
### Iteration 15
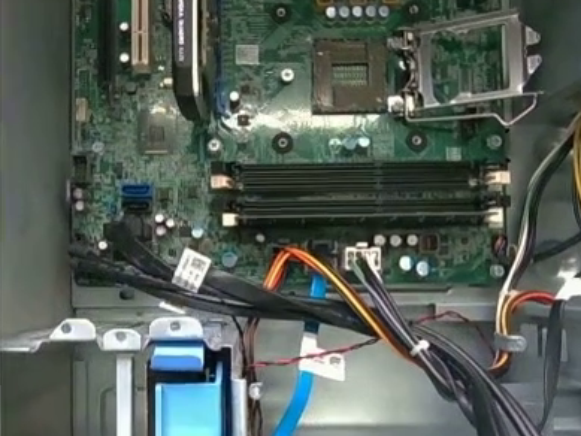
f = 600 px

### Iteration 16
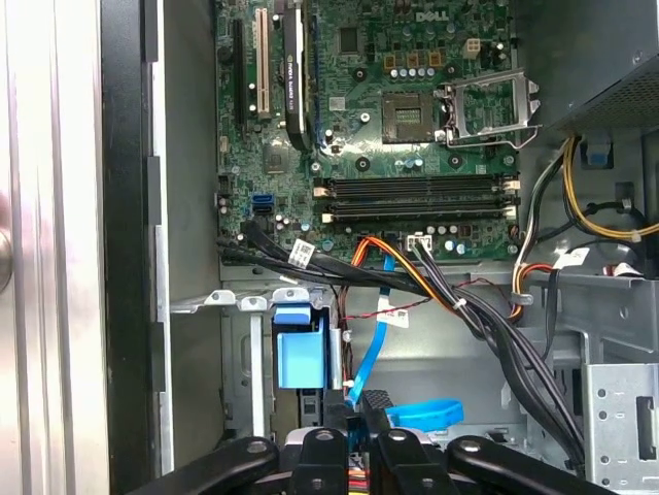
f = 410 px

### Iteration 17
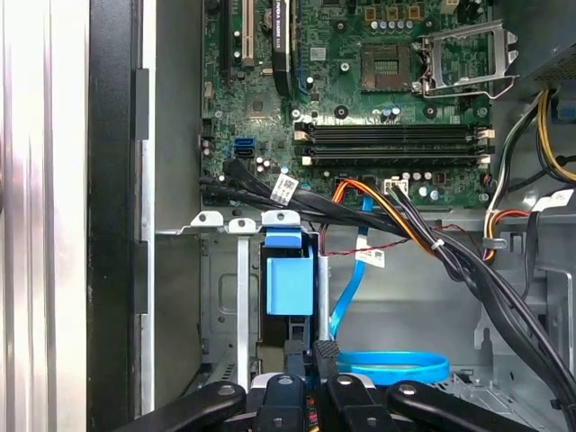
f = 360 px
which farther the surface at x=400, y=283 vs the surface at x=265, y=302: the surface at x=400, y=283
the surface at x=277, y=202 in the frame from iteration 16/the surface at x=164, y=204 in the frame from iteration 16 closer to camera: the surface at x=164, y=204 in the frame from iteration 16
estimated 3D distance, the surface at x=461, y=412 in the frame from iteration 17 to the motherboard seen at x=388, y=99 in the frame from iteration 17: 26.2 cm
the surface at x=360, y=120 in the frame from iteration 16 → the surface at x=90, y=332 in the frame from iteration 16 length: 30.2 cm
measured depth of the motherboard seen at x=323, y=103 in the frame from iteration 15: 34.4 cm
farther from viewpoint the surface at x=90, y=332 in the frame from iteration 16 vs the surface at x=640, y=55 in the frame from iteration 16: the surface at x=90, y=332 in the frame from iteration 16
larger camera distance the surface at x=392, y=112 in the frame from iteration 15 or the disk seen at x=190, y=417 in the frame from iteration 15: the surface at x=392, y=112 in the frame from iteration 15
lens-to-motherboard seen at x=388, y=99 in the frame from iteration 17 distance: 30.3 cm
